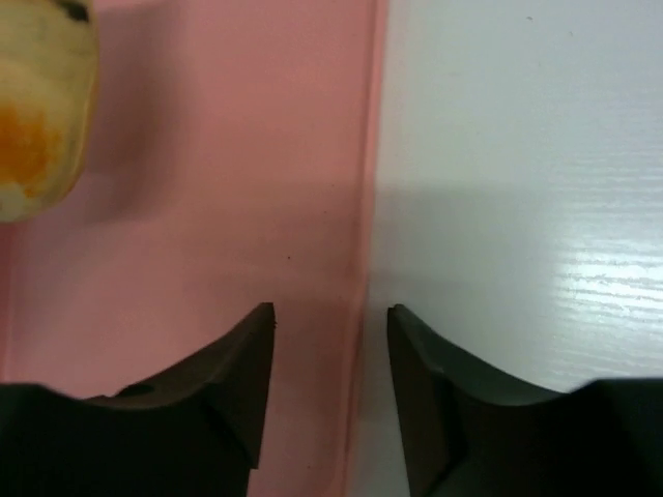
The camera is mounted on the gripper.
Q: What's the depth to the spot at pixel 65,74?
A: 0.123 m
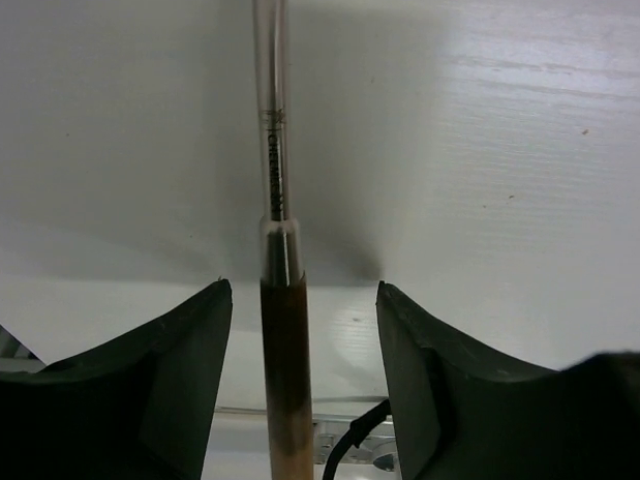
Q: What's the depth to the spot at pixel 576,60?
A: 0.086 m
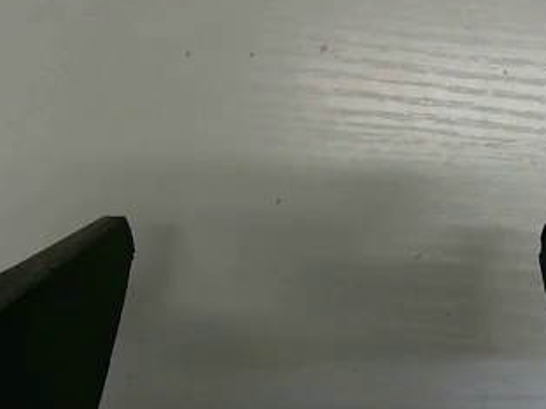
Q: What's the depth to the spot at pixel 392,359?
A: 0.187 m
